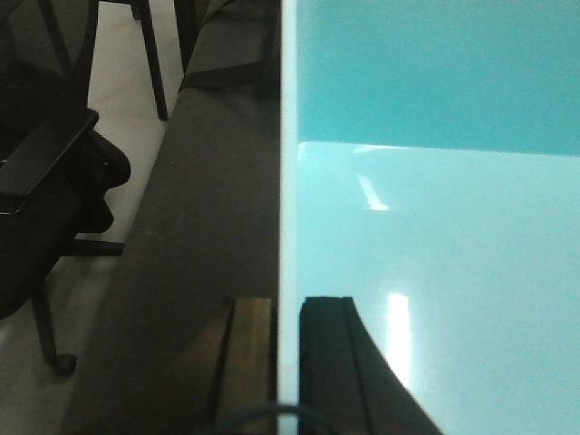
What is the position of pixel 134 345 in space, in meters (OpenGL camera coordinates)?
(-0.151, -0.155, -0.469)

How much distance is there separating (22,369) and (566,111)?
142.8 centimetres

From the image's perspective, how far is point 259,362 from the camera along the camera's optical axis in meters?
0.084

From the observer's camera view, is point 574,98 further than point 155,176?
No

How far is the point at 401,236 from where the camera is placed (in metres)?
0.218

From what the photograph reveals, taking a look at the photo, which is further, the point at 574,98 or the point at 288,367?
the point at 574,98

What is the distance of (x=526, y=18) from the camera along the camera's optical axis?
19.6cm

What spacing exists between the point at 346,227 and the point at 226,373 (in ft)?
0.495

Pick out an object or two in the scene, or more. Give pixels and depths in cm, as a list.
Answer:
- blue bin [435,272]: 21.0 cm

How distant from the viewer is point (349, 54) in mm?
208

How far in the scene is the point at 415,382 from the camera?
191 millimetres

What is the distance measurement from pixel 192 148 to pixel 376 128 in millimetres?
498

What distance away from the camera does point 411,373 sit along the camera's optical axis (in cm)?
19.3

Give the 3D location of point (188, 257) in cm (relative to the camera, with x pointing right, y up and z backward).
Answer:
(-11.0, -7.3, -54.4)

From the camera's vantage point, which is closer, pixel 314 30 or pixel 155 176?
pixel 314 30

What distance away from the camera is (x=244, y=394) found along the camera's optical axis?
7.7 cm

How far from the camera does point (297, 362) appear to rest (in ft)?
0.271

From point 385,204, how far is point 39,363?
1352mm
